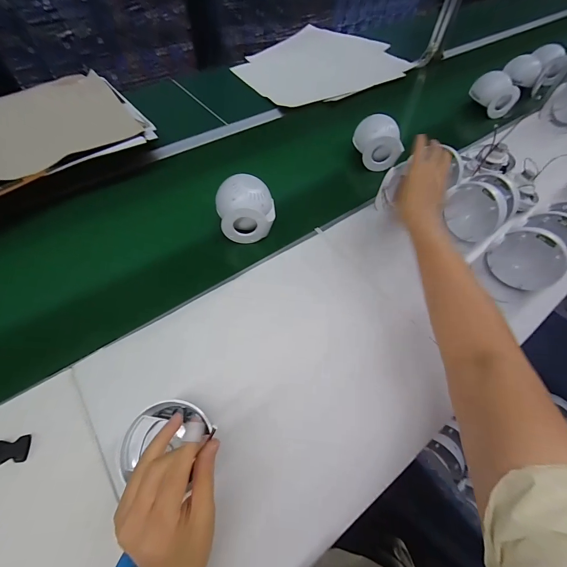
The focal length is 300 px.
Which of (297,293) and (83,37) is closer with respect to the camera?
(297,293)

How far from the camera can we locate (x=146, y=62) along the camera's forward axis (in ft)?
5.698

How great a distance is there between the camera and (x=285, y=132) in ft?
2.766

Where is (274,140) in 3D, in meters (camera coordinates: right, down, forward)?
(-0.026, -0.393, 0.821)

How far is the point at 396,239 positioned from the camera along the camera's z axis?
22.46 inches

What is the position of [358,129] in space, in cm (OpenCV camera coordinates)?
(18.6, -38.2, 74.2)

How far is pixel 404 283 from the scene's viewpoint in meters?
0.562

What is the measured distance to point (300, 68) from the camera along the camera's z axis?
3.290 ft

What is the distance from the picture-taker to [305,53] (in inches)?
41.87

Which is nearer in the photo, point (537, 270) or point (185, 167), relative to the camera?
point (537, 270)

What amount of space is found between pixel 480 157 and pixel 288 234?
19.61 inches

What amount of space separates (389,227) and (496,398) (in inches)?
14.50

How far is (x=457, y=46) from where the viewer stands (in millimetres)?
1657

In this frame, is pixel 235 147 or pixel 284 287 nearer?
pixel 284 287

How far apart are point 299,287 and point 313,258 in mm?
68

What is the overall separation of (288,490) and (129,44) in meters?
2.206

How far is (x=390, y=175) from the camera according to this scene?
59.8 centimetres

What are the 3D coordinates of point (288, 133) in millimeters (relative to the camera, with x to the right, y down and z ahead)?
(15, -423, 844)

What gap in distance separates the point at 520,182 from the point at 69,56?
2.096 meters

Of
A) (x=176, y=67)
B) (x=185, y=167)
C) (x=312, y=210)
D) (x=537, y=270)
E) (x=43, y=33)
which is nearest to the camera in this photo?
(x=537, y=270)

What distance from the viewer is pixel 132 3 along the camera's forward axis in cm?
154.5

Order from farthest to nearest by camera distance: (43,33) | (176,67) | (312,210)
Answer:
1. (176,67)
2. (43,33)
3. (312,210)

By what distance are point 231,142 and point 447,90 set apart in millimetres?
1642
